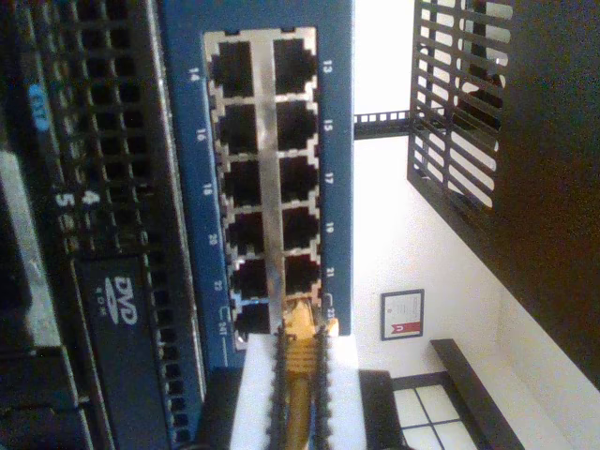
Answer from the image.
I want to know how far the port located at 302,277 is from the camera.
162 mm.
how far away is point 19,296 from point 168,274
34 mm.
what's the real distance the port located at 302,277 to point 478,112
331 mm.
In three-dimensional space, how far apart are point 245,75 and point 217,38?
10 mm.
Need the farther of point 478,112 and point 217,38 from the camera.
Point 478,112.
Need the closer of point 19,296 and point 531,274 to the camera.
Point 19,296.
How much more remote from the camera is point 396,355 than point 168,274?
4291 mm.
